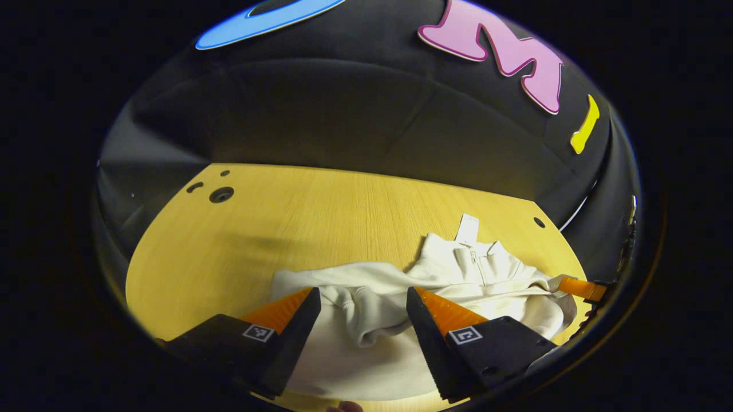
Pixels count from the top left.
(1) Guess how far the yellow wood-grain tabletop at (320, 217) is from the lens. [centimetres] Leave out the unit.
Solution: 27.9
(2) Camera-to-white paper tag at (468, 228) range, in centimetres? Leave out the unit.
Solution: 31.3
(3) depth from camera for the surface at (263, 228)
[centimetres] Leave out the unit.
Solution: 24.1
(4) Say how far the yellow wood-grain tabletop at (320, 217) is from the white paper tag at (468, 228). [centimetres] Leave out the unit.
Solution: 27.0
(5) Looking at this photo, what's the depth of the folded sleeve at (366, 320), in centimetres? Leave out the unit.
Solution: 14.4
